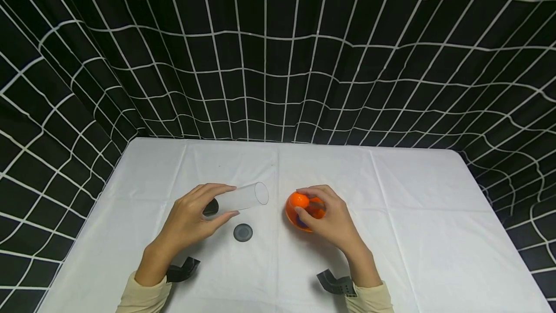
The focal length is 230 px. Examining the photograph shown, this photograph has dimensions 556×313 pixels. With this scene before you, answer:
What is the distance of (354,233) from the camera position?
0.406m

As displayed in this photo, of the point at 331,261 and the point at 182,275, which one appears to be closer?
the point at 182,275

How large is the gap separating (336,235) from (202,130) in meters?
0.502

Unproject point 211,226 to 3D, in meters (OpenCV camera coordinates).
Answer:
(-0.094, 0.133, 0.394)

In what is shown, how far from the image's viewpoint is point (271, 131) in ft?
2.198

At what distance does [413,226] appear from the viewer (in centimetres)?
54.5

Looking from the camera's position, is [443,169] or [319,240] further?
[443,169]

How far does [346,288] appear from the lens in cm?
38.9

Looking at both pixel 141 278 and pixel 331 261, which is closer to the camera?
pixel 141 278

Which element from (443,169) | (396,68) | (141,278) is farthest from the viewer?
(443,169)

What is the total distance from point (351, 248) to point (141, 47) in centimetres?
59.4

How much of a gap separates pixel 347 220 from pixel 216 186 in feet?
0.801

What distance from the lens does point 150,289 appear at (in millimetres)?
349

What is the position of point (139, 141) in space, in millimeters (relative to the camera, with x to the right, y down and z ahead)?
(-387, -54, 692)

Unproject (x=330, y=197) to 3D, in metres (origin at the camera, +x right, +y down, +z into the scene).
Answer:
(0.121, 0.083, 0.422)

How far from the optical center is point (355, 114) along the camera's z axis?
0.578 m

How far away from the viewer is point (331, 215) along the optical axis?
0.410 meters

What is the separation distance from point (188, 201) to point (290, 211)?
8.53 inches

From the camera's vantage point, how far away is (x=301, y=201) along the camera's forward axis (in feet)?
1.498

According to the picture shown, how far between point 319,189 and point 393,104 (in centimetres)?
31.1

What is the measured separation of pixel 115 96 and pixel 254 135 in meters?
0.398

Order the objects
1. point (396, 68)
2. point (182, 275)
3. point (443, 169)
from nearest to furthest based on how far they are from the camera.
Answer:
point (182, 275), point (396, 68), point (443, 169)

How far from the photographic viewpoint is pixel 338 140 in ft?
2.204
